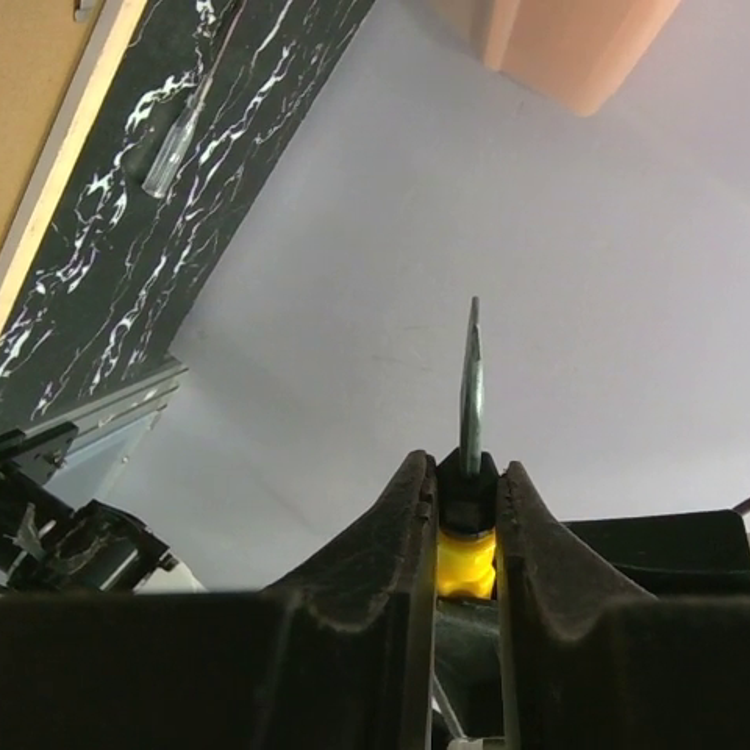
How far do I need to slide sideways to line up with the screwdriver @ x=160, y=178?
Left by 8.1in.
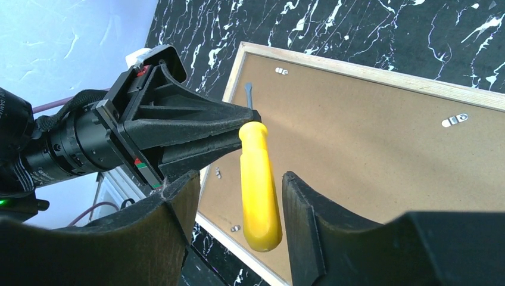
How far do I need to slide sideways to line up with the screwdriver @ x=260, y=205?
Right by 0.4in.
